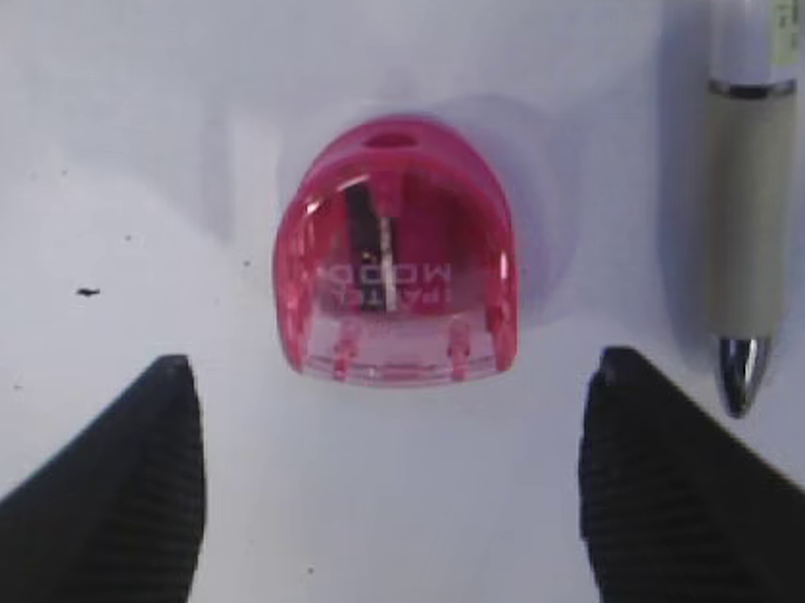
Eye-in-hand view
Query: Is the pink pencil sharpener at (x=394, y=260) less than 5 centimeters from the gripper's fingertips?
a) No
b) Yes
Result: b) Yes
